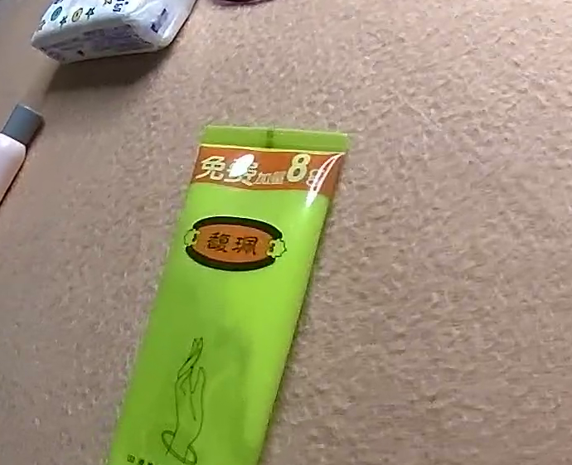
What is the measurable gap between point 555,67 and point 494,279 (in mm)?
68

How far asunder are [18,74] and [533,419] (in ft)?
0.987

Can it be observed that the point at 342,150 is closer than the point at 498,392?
No

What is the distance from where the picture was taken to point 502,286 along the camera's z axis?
114 millimetres

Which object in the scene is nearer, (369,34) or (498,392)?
(498,392)

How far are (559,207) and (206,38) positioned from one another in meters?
0.142

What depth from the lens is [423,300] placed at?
121 millimetres

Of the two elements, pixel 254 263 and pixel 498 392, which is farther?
pixel 254 263

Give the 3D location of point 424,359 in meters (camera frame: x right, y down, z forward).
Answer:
(0.033, 0.028, 0.115)

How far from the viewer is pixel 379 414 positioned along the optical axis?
0.115 m

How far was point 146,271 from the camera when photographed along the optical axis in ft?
0.533

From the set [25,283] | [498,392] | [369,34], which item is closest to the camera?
[498,392]

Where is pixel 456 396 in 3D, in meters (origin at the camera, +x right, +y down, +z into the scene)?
(0.040, 0.035, 0.109)

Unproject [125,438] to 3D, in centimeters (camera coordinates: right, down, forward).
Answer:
(-4.2, 5.4, 12.3)

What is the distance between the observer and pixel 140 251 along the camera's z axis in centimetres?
16.7

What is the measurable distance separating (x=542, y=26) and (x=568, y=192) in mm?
58

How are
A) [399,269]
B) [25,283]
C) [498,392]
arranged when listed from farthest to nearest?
[25,283] → [399,269] → [498,392]

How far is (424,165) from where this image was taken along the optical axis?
13.5cm

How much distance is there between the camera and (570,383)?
99mm

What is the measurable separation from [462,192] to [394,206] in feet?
0.061

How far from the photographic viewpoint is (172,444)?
11.9 cm

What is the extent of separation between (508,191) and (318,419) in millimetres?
76

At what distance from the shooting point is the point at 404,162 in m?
0.138
